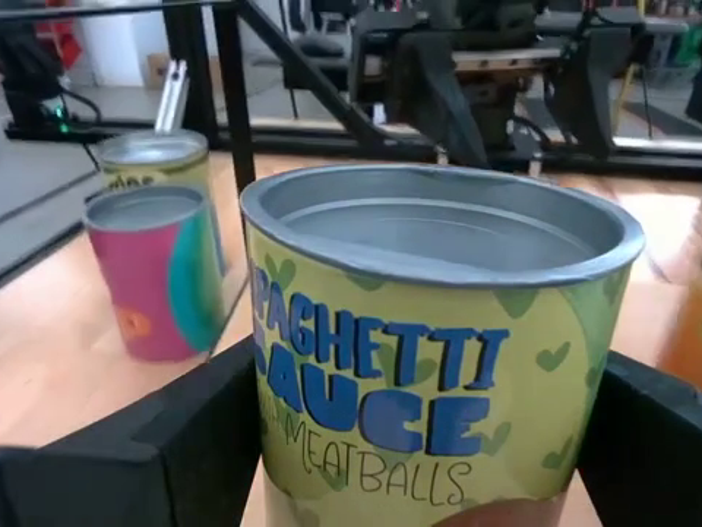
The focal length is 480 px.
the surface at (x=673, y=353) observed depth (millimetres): 120
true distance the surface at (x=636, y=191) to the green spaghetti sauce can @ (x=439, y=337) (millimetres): 541
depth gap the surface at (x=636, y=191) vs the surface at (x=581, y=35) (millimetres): 224
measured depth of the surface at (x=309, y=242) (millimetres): 64
